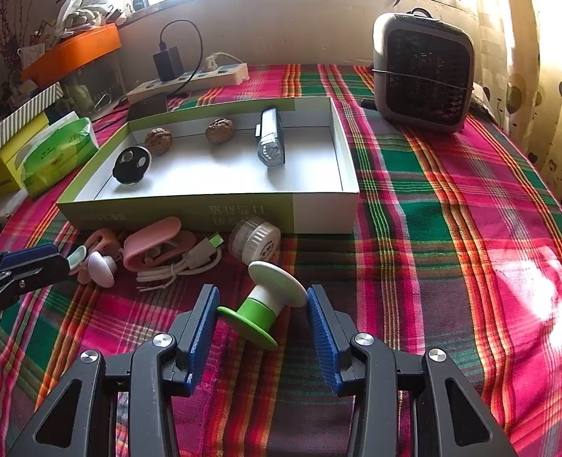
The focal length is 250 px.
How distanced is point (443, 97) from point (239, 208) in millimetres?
246

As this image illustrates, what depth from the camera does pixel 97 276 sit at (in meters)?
0.137

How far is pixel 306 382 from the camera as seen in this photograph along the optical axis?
10.5 cm

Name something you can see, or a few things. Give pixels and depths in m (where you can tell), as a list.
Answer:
- box (195, 209): 0.150 m
- small light (270, 143): 0.193 m
- tilted green-and-white spool (264, 304): 0.109 m
- black disc (131, 165): 0.208 m
- cable (179, 264)

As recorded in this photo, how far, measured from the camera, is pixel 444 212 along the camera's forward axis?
0.545ft

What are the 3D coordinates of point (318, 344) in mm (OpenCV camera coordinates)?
(16, 47, 95)

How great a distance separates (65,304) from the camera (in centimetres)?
13.4

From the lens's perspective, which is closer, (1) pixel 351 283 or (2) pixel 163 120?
(1) pixel 351 283

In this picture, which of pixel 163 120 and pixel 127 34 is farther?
pixel 127 34

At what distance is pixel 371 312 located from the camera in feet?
0.414

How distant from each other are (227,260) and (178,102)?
34.5 cm

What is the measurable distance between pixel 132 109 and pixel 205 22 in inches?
11.18

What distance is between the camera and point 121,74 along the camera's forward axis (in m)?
0.485

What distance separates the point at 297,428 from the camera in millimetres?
90

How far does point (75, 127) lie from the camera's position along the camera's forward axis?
0.257 m

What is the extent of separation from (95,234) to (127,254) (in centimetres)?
5.1

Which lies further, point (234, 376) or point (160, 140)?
point (160, 140)

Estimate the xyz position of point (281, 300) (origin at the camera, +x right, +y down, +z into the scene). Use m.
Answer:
(0.000, 0.033, 0.114)
